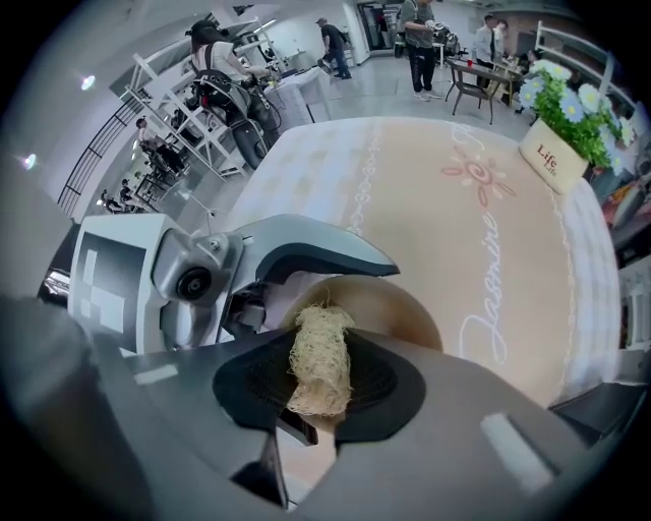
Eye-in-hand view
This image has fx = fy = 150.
(1) If I drew a straight line from the bowl at (x=398, y=304) to the scrubber at (x=319, y=356), how long would it be?
Solution: It comes to 6.1 cm.
(2) Between the scrubber at (x=319, y=356) and the surface at (x=246, y=301), which is at greater depth?
Solution: The surface at (x=246, y=301) is deeper.
(3) Give the depth of the surface at (x=320, y=367) relative to the camera.
Solution: I'd estimate 7.9 cm.
(4) What is the direct line distance between the surface at (x=433, y=344) and the surface at (x=246, y=301)?
Solution: It's about 15.9 cm.
(5) Next, the distance between the surface at (x=308, y=193) and the surface at (x=370, y=134).
Solution: Looks like 16.4 cm.
(6) Tell me the distance from the viewpoint to the bowl at (x=398, y=304).
Solution: 9.7 cm, roughly.
(7) Looking at this photo, what's the depth of the surface at (x=433, y=344)?
Solution: I'd say 7.8 cm.
(8) Estimate the true distance between the surface at (x=320, y=367) and the surface at (x=198, y=174).
Solution: That's roughly 311.7 cm.
